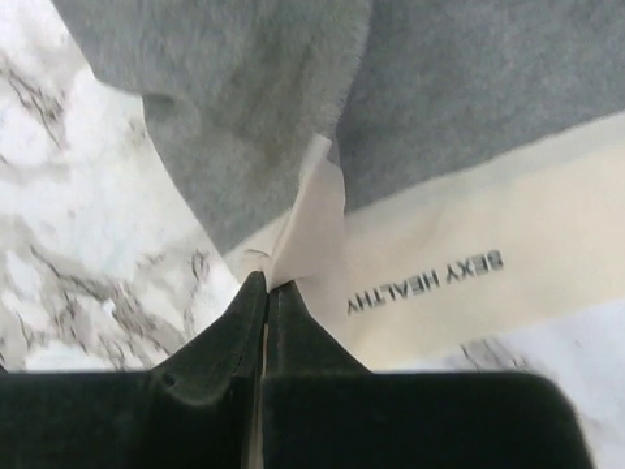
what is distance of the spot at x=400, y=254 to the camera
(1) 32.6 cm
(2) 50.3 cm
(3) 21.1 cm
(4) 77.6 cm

3

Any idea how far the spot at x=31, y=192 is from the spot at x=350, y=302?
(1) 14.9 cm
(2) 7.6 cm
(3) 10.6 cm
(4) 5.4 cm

1

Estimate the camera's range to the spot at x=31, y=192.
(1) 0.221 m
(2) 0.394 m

1

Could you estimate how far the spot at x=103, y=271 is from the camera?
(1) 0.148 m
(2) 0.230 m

2

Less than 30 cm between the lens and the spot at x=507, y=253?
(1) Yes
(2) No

1

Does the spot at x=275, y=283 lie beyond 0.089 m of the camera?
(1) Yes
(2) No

1

